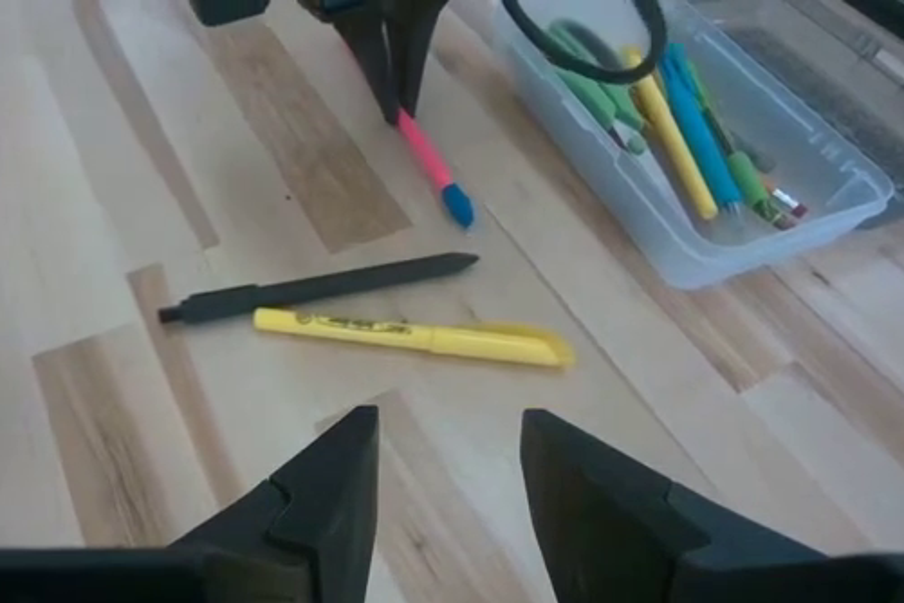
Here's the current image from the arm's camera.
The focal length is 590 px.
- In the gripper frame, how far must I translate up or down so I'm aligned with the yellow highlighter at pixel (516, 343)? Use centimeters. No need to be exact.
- down 4 centimeters
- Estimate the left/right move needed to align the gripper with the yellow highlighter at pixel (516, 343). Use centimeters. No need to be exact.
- right 4 centimeters
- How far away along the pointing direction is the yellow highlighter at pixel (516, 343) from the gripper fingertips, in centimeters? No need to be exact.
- 14 centimeters
